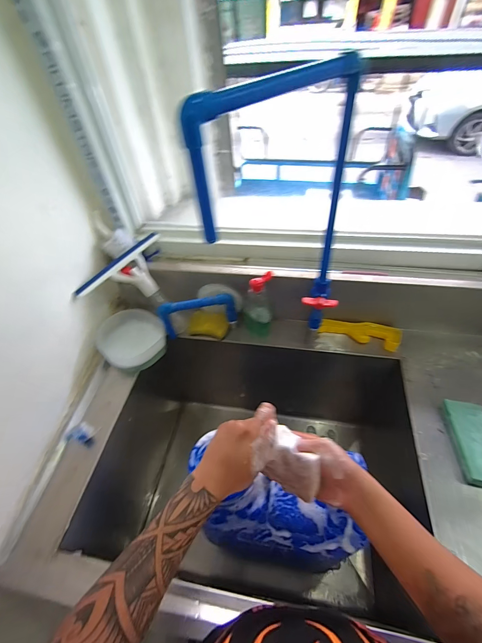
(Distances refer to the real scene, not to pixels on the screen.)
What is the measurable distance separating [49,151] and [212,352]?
743 mm

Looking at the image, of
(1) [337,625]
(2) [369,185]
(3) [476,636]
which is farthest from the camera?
(2) [369,185]

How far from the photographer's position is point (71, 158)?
613 millimetres

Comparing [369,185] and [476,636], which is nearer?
[476,636]

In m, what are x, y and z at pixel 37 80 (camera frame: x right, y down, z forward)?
(-0.351, -0.415, 0.516)

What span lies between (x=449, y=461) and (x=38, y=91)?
38.39 inches

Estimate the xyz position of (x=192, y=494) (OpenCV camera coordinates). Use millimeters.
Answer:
(-60, 212, 365)

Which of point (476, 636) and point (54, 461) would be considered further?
point (54, 461)

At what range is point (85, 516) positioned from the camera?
547 mm

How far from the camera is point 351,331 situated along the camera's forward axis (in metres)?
0.72

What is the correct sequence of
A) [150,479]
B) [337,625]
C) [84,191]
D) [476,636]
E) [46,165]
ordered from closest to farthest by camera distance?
[476,636] → [337,625] → [46,165] → [84,191] → [150,479]

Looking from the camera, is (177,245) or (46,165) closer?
(46,165)

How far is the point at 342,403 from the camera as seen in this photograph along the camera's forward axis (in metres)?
0.98

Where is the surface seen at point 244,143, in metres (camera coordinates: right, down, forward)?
(0.030, -1.364, 2.298)

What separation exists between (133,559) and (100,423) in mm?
343

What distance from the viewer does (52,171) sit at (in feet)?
1.92

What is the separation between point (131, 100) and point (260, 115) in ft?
5.97

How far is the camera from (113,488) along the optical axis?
61.4 cm

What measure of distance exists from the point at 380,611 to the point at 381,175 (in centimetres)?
228.5

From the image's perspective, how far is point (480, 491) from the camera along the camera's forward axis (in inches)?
19.80

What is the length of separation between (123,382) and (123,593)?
43.0 cm

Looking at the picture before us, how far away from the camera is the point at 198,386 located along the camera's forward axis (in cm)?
111.6

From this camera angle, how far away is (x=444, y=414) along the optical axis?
22.65 inches
